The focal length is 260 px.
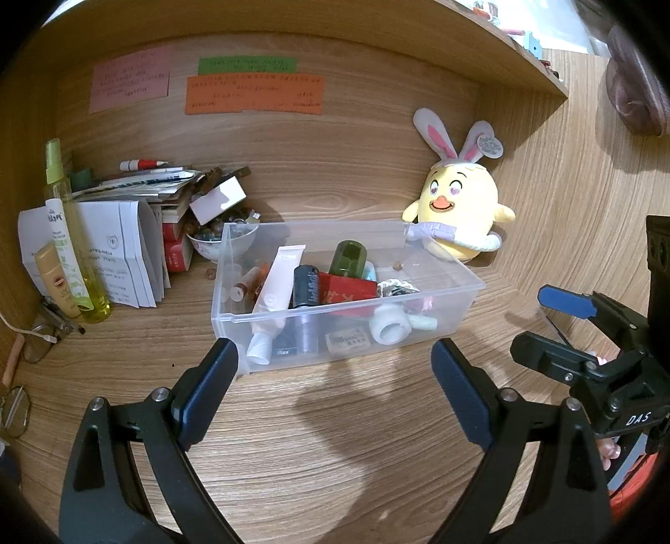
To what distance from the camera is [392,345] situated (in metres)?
0.25

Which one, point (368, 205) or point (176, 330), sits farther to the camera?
point (368, 205)

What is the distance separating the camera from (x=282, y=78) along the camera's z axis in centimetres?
29.5

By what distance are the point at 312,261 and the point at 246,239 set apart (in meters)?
0.10

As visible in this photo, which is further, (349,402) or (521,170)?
(521,170)

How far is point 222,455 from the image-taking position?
0.455 ft

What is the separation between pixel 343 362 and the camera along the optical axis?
0.769 feet

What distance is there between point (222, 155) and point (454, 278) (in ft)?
1.19

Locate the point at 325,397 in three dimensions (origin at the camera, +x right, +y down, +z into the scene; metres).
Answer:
(-0.007, 0.108, 0.199)

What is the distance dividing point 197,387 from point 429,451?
0.18 metres

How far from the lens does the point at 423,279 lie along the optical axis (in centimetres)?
33.8

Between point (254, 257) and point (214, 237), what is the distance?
5.9 cm

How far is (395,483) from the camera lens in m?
0.14

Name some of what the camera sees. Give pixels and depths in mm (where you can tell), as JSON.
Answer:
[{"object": "clear bin", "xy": [344, 293]}, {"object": "desk", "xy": [335, 440], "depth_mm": 166}]

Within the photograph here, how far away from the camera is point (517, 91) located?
0.29 meters

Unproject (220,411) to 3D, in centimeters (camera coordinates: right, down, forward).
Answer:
(-9.3, 11.4, 17.1)

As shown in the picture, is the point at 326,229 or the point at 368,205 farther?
the point at 368,205

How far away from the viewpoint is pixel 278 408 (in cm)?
18.4
